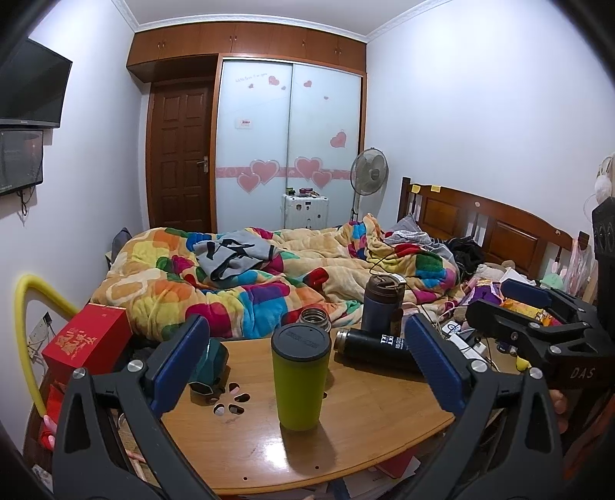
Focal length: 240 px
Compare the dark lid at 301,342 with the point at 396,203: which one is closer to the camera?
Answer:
the dark lid at 301,342
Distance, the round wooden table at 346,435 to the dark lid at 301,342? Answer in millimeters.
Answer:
199 millimeters
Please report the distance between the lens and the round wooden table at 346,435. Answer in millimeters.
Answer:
276 millimeters
